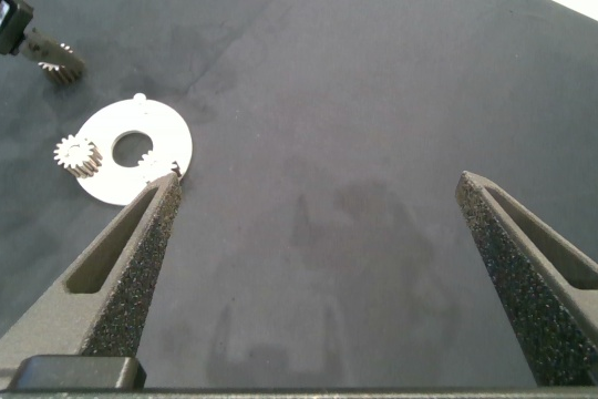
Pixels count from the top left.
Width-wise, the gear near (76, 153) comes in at 5.1 cm.
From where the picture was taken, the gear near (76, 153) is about 40.0 cm away.
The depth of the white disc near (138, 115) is 43.3 cm.
